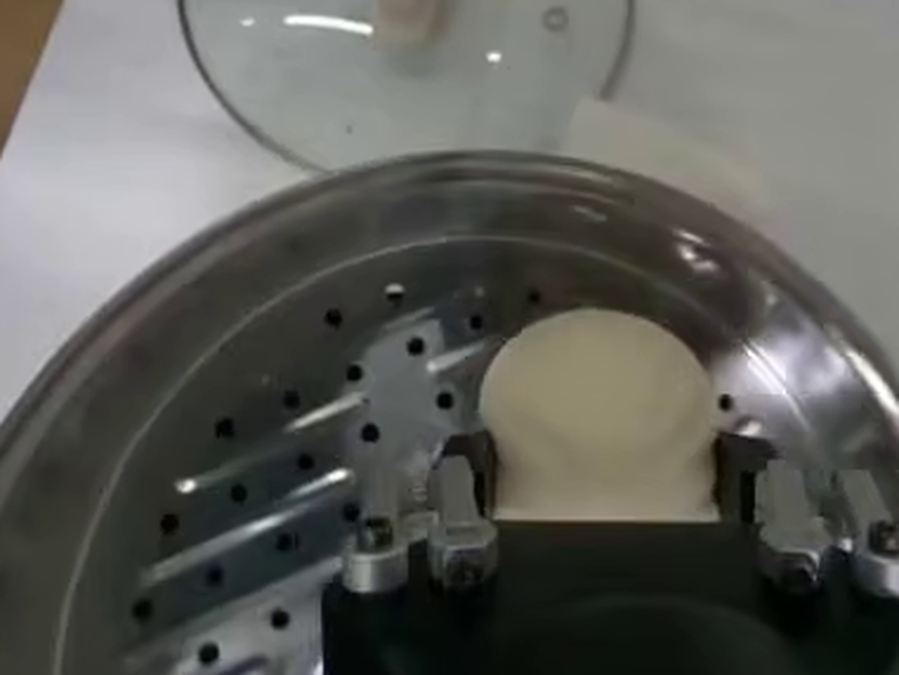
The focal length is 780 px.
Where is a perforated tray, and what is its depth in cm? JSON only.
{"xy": [289, 466], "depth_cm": 27.7}
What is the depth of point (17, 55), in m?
1.199
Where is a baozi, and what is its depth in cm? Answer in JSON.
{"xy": [591, 414], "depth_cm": 21.8}
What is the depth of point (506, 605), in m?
0.140
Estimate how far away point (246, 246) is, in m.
0.249
